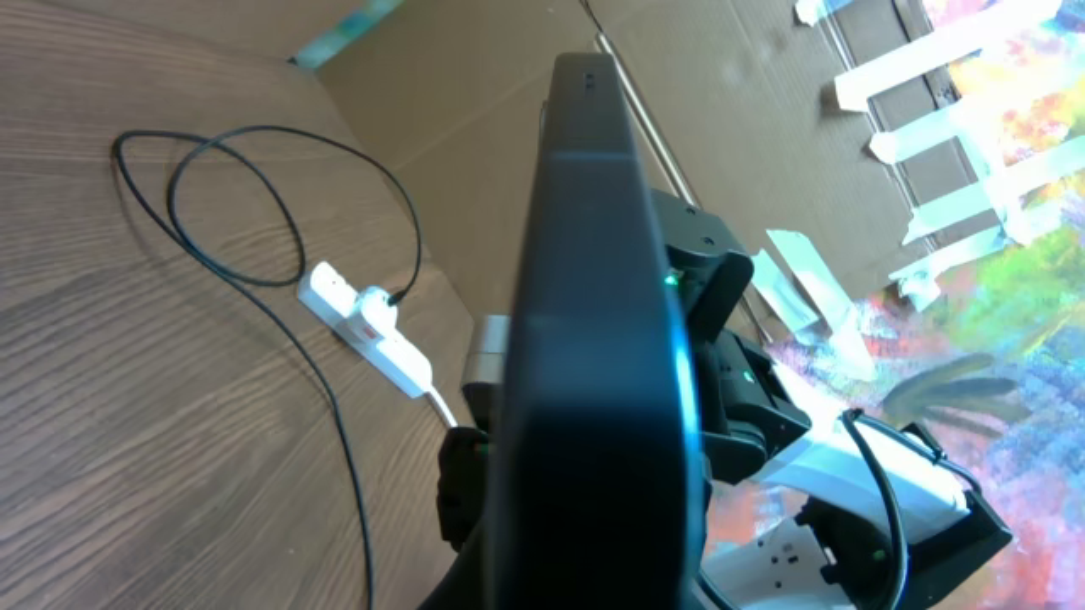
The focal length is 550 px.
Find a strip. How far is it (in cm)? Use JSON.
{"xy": [773, 287], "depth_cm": 94.5}
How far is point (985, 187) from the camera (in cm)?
86.3
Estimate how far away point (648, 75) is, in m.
0.87
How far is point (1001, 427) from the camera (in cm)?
98.6
